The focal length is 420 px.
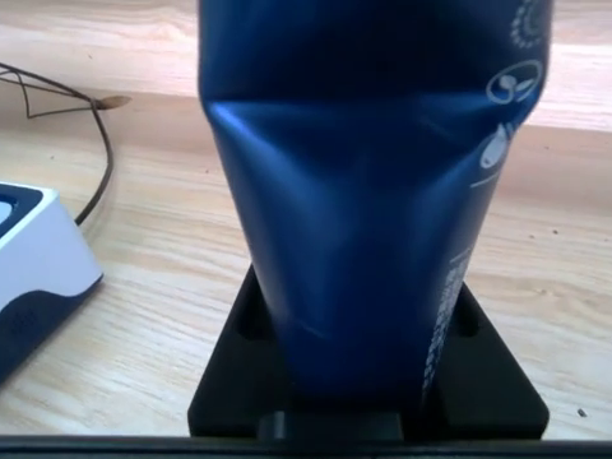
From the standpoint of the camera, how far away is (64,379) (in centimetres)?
20.9

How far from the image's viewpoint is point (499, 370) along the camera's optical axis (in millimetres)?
71

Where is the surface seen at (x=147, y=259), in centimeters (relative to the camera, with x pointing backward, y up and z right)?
(-27.7, -2.0, -10.5)

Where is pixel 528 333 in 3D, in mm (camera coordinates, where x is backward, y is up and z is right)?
(-207, -52, 112)

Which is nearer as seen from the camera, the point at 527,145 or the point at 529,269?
the point at 529,269

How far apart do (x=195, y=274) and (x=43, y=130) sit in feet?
1.097

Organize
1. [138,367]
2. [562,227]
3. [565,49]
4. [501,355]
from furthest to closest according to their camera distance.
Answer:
[565,49] → [562,227] → [138,367] → [501,355]

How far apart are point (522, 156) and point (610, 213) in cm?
8.5

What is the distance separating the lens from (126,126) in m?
0.454

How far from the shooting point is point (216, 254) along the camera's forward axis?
27.5 cm

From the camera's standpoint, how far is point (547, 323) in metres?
0.210

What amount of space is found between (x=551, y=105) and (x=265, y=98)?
388mm

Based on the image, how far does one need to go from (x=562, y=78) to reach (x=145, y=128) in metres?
0.401

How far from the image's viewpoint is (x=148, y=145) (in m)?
0.413

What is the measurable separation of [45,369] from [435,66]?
0.243 m

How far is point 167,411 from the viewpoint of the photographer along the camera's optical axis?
19.1cm

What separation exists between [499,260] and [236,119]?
23.8 cm

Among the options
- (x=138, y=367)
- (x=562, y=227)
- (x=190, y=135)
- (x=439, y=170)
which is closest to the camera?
(x=439, y=170)

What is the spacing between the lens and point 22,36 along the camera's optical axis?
538 mm

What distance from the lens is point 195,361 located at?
0.692ft

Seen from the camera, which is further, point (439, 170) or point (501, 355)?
point (501, 355)

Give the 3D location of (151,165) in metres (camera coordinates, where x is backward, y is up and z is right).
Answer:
(-0.382, 0.059, -0.142)
